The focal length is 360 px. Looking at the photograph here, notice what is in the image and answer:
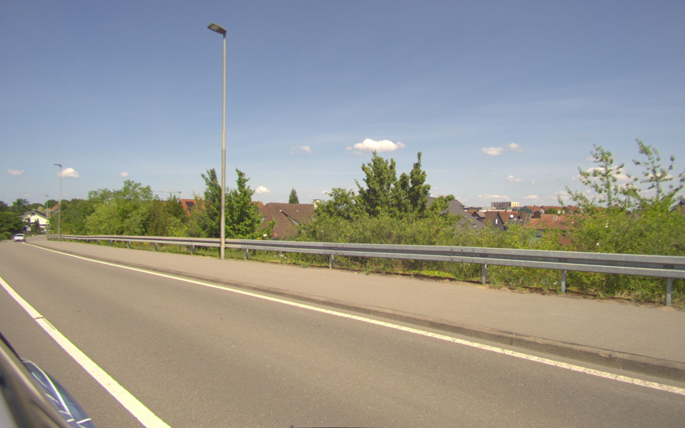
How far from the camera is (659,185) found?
9.39 meters

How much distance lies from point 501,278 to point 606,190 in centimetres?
447

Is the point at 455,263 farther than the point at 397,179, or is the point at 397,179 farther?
the point at 397,179

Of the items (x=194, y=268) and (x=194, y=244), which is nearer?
(x=194, y=268)

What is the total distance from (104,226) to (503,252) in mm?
29200

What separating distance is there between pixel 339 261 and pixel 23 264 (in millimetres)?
13194

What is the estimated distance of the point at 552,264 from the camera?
6.01 m

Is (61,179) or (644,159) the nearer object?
(644,159)

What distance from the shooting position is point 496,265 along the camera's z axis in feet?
23.4

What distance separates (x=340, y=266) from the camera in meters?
9.85

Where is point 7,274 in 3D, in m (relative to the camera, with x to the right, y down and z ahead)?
(-9.96, 1.81, 10.76)

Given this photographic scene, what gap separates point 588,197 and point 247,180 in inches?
500

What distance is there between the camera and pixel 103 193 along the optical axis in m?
35.2

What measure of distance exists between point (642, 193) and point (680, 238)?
4.86 meters

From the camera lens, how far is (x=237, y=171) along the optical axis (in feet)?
53.0

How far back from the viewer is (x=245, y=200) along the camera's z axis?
1515 cm

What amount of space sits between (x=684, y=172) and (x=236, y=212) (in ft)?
47.9

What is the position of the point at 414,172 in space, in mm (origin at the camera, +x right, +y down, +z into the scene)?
(3426, -1734, 15898)

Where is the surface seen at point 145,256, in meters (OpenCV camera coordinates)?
(-8.09, 1.81, 14.98)

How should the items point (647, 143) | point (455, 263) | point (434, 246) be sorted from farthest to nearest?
point (647, 143) > point (455, 263) > point (434, 246)

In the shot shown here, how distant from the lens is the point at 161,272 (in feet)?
34.1

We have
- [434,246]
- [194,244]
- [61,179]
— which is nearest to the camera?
[434,246]

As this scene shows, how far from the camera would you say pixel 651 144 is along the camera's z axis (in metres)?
9.99
